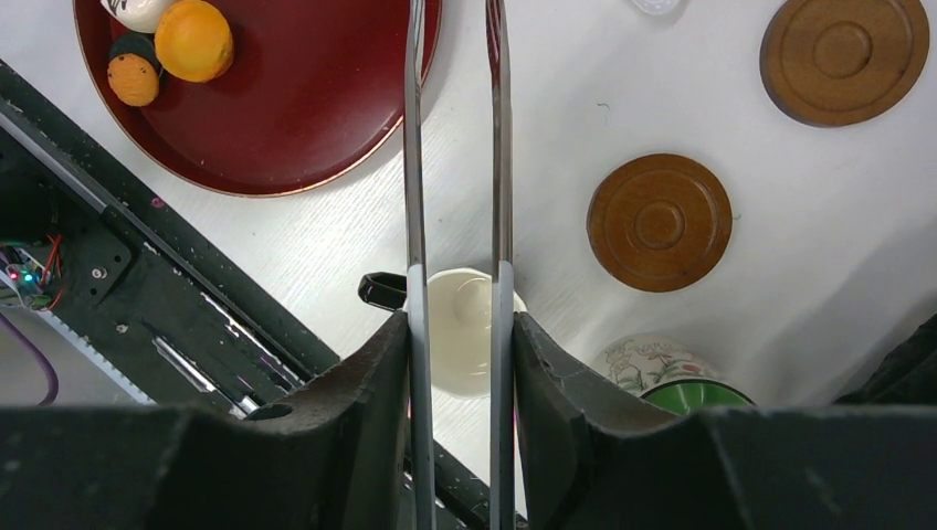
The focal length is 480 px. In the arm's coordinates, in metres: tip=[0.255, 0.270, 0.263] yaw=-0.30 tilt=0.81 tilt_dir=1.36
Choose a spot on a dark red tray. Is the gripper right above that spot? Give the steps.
Dark red tray: at (264, 131)
Going straight down, the gripper lands at: (487, 273)
Error right in the picture ~ -0.195 m
Error up in the picture ~ 0.110 m
Picture right, in the arm's axes = (cos(yaw), sin(yaw)) = (cos(-0.30), sin(-0.30)) = (0.955, -0.296)
Picture up, in the arm's axes = (-sin(yaw), cos(yaw)) = (0.296, 0.955)
Move = error right * picture right + error up * picture up = -0.195 * (0.955, -0.296) + 0.110 * (0.296, 0.955) = (-0.154, 0.163) m
New position = tip + move = (0.255, 0.270) + (-0.154, 0.163) = (0.101, 0.433) m
Length of the move = sqrt((-0.154)**2 + 0.163**2) = 0.224 m
Lined up (within 0.02 m)? 0.224 >= 0.02, so no
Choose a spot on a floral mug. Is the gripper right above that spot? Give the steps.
Floral mug: at (645, 363)
Going straight down, the gripper lands at: (487, 273)
Error right in the picture ~ 0.107 m
Error up in the picture ~ -0.066 m
Picture right, in the arm's axes = (cos(yaw), sin(yaw)) = (cos(-0.30), sin(-0.30)) = (0.955, -0.296)
Picture up, in the arm's axes = (-sin(yaw), cos(yaw)) = (0.296, 0.955)
Move = error right * picture right + error up * picture up = 0.107 * (0.955, -0.296) + (-0.066) * (0.296, 0.955) = (0.083, -0.095) m
New position = tip + move = (0.255, 0.270) + (0.083, -0.095) = (0.338, 0.175) m
Length of the move = sqrt(0.083**2 + (-0.095)**2) = 0.126 m
Lined up (within 0.02 m)? 0.126 >= 0.02, so no
